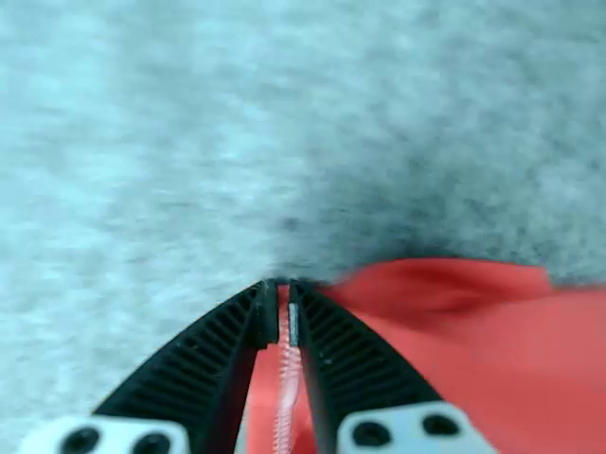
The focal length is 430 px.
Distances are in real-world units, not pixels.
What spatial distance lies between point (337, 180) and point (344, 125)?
1.5cm

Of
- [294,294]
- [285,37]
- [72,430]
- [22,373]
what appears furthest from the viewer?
[22,373]

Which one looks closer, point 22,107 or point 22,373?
point 22,107

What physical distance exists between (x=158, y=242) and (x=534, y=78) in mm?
105

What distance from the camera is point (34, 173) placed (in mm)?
112

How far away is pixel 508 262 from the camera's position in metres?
0.13

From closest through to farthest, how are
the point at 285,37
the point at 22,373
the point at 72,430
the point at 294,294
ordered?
the point at 72,430, the point at 285,37, the point at 294,294, the point at 22,373

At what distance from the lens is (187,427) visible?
3.05 inches

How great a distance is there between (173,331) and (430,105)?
0.10 m

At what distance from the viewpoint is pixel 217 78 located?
0.10 metres

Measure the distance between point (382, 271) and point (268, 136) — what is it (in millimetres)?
51

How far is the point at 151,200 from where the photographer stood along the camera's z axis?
116mm

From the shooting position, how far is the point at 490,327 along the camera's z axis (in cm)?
13.0

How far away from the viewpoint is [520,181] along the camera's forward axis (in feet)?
0.38

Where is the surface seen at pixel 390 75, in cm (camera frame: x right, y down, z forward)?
(2.3, -3.5, 10.2)

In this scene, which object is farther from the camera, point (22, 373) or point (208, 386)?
point (22, 373)

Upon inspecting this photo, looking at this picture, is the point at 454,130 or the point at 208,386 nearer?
the point at 208,386

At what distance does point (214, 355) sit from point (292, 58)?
0.230 ft

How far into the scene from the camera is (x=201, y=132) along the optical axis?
0.352 ft

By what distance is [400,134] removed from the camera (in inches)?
4.28

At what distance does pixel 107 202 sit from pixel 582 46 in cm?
12.3

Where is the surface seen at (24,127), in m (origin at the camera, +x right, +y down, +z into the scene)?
(-0.066, -0.023, 0.106)

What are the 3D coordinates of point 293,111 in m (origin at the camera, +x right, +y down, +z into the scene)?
(0.000, -0.027, 0.105)
